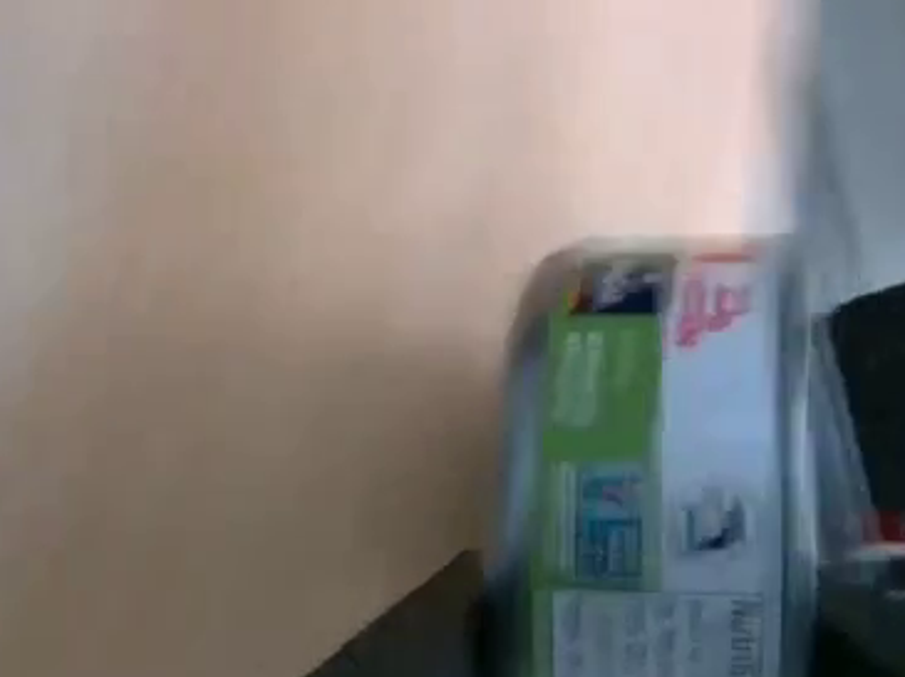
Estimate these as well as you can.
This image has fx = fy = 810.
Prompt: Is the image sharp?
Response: No, the image is blurry, with soft edges and smeared text.

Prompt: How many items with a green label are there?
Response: Just one.

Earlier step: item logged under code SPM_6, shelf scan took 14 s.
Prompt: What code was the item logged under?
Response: SPM_6

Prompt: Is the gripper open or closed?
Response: The gripper looks partly open, with the labelled item between its dark fingers.

